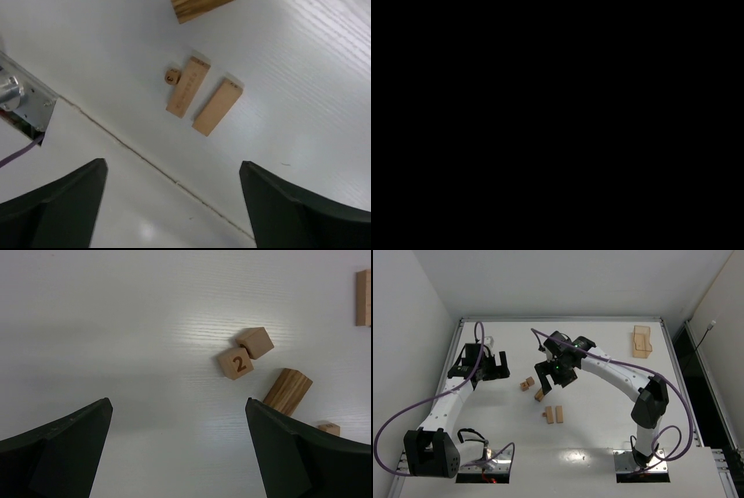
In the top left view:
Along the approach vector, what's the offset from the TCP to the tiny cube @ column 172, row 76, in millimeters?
155mm.
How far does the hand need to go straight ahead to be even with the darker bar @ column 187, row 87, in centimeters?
14.6cm.
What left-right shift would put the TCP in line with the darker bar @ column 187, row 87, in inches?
Right: 0.7in.
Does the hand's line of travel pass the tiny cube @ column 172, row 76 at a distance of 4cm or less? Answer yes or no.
No.
